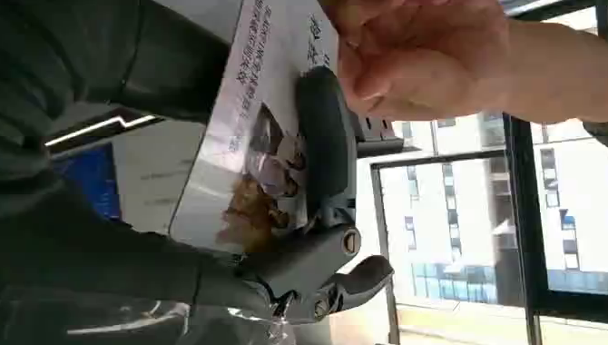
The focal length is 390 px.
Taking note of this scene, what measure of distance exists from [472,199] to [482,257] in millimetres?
522

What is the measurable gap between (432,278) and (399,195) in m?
0.85

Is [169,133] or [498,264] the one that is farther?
[169,133]

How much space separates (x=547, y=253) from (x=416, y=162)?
4.305 ft

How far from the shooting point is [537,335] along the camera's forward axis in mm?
3119

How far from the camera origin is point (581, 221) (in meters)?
2.78

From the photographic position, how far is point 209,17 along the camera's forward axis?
260.0cm

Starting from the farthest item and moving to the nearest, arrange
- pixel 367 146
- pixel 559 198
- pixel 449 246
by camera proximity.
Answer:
pixel 449 246
pixel 559 198
pixel 367 146

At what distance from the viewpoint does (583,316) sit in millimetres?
2835

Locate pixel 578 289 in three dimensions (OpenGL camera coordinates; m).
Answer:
(2.055, -0.875, -2.828)

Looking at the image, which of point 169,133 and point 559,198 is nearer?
point 559,198

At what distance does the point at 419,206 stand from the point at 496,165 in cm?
81.6

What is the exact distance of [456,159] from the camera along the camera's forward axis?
3.38m

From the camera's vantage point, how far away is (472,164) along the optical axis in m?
3.31

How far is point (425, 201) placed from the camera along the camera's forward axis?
3.66 metres

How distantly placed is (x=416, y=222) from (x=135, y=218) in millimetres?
3222

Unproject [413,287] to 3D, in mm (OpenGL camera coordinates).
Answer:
(1092, -1145, -3873)

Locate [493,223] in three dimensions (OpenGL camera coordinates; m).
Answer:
(1.610, -0.437, -3.261)

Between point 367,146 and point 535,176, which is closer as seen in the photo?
point 367,146

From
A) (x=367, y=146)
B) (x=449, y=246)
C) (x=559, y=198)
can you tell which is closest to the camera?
(x=367, y=146)

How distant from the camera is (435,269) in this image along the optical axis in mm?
3691

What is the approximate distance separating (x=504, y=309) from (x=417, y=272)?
81.8cm

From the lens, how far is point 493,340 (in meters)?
3.42
